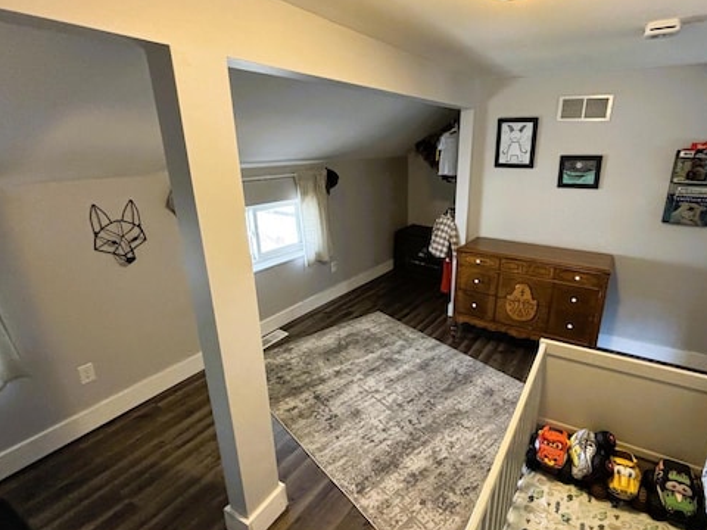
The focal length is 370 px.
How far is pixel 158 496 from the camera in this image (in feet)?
6.43

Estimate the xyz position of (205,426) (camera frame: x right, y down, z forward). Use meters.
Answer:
(-0.88, 0.99, 2.40)

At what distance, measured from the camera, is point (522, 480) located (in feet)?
4.89

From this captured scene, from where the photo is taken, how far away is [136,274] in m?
2.56

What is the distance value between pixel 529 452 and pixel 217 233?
158cm

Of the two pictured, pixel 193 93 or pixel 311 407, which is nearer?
pixel 193 93

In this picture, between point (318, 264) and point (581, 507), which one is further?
point (318, 264)

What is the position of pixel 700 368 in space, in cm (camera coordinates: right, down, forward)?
(266, 80, 251)

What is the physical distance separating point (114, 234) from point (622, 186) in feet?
11.5

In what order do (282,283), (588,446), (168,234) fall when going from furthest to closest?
(282,283), (168,234), (588,446)

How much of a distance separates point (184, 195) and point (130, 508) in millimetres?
1629

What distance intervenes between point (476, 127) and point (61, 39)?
8.84 ft

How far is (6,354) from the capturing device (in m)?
2.06

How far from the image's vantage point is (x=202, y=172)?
4.04 feet

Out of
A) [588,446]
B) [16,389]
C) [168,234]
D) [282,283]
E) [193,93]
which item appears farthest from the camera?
[282,283]

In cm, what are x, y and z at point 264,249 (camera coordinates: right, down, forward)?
(-77, -14, 345)

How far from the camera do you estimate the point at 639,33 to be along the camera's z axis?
5.24 feet

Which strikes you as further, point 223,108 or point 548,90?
point 548,90

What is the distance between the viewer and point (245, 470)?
159 cm

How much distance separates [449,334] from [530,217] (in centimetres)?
127

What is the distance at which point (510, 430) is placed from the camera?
1.23 meters

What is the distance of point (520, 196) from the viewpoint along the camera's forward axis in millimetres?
3046

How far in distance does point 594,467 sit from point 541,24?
75.7 inches
